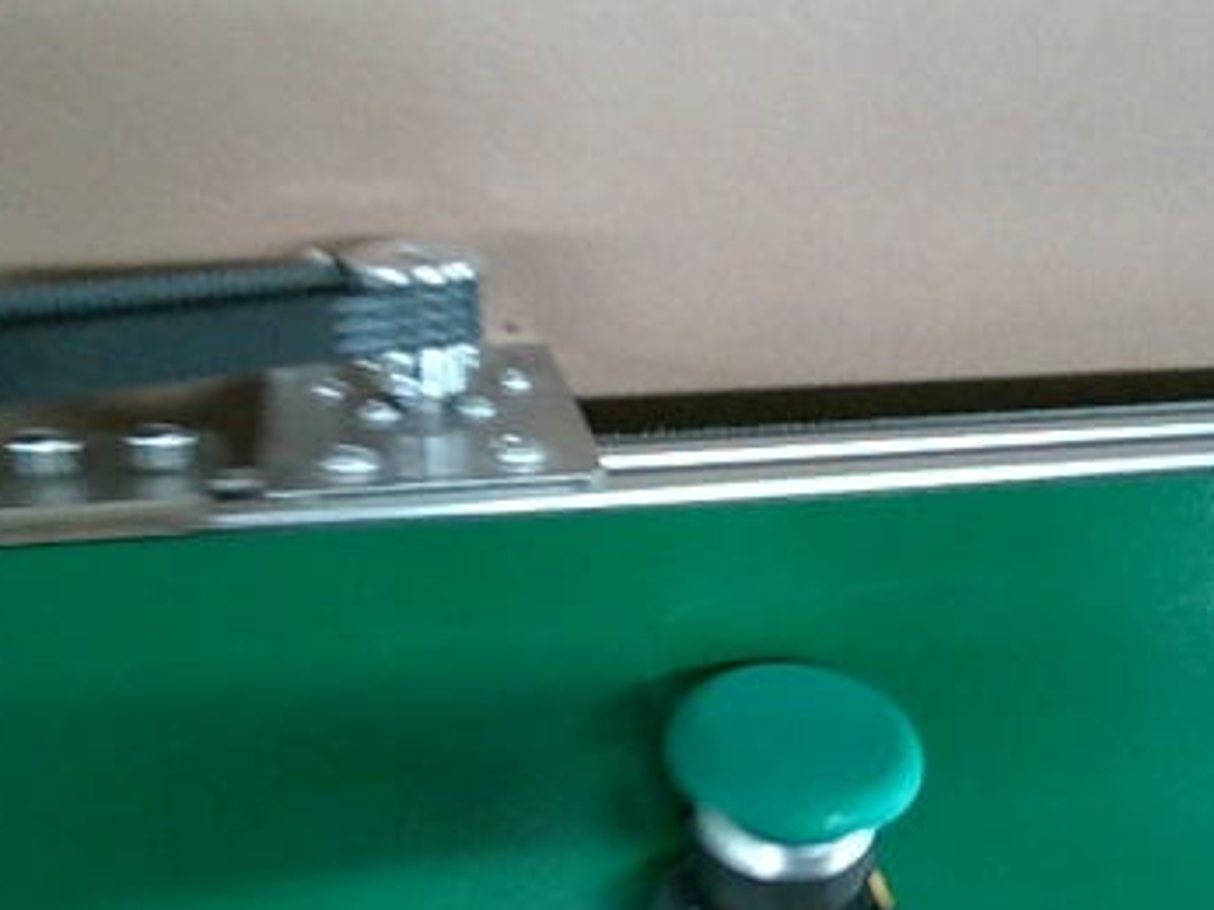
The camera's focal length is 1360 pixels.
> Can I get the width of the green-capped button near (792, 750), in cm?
It measures about 4.0 centimeters.
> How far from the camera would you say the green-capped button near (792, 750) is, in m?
Roughly 0.211 meters.
